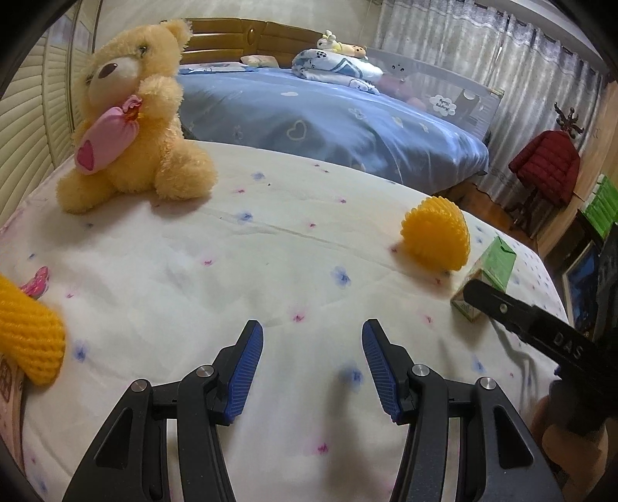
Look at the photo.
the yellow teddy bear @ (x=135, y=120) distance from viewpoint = 5 inches
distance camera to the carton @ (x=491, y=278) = 6 inches
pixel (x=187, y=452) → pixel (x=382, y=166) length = 19 inches
